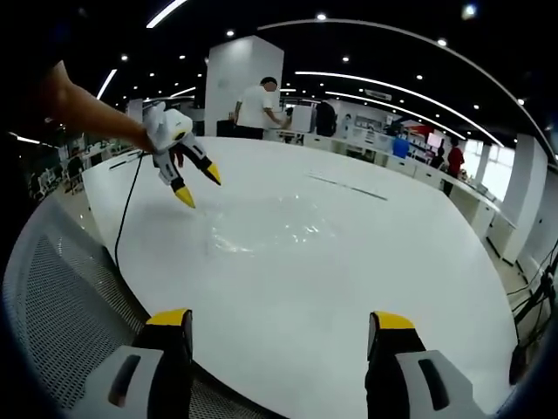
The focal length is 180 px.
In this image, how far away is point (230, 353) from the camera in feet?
0.46

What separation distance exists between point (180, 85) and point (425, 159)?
709.3 centimetres

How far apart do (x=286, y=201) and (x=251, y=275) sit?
23.1cm

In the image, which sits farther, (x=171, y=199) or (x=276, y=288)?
(x=171, y=199)

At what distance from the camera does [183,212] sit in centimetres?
34.5

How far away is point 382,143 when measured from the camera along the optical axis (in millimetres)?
2068

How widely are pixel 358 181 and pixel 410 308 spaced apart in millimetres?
532

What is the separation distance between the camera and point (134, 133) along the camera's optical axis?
249 millimetres

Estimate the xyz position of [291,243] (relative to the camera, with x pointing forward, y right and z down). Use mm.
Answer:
(292, 21, 33)

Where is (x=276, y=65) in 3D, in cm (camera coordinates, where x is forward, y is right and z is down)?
(233.9, -3.3, -277.7)

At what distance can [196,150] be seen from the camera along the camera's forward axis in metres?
0.33

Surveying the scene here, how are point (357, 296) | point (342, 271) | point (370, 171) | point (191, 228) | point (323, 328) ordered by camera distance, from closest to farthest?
point (323, 328) < point (357, 296) < point (342, 271) < point (191, 228) < point (370, 171)

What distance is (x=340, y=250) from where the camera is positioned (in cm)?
28.5

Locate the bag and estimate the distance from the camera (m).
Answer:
[266, 231], 0.315 m

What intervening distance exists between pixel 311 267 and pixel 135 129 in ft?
1.36

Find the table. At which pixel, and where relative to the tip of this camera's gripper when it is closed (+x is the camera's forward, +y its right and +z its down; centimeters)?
[349, 297], offset (8.1, 7.8, 3.9)

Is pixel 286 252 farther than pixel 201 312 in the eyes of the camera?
Yes

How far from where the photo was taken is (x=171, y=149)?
296 mm

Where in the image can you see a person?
(255, 109)

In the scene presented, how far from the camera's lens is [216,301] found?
0.623 feet
